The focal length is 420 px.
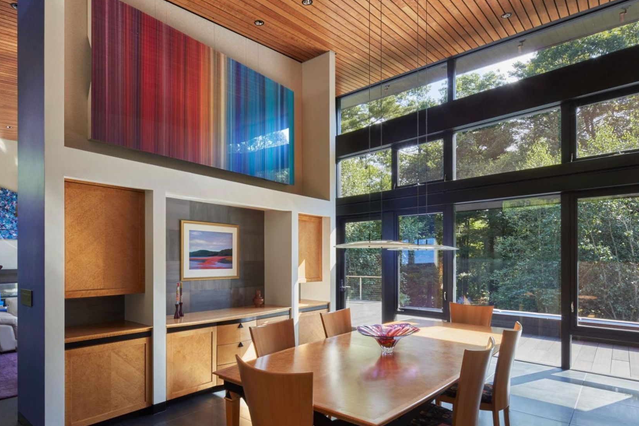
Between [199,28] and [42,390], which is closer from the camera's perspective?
[42,390]

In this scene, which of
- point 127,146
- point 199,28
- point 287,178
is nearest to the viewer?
point 127,146

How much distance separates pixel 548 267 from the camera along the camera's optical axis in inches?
206

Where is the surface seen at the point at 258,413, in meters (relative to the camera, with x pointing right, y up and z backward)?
(-0.31, -1.00, -2.11)

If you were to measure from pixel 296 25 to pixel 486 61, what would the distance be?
270cm

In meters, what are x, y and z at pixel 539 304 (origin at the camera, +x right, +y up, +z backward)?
(2.67, -1.11, -5.27)

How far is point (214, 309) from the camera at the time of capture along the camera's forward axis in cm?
502

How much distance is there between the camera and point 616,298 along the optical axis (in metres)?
4.77

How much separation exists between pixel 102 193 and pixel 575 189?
16.6 ft

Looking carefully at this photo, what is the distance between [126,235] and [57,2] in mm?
2023

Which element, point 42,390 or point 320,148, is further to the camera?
point 320,148

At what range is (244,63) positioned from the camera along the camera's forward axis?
5.62m

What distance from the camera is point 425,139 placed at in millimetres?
6325

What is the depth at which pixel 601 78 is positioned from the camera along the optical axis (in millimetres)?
4834

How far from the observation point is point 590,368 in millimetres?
4933

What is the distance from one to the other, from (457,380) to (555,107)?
13.0ft

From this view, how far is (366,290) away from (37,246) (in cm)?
493

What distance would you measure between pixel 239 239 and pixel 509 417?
3.44m

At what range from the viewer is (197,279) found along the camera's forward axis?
15.8ft

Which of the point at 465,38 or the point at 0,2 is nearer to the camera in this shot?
the point at 0,2

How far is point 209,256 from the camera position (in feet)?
16.3

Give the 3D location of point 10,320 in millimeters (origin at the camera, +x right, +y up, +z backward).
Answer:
(-4586, -1594, -6075)

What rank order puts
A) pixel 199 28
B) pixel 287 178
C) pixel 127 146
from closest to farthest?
pixel 127 146, pixel 199 28, pixel 287 178
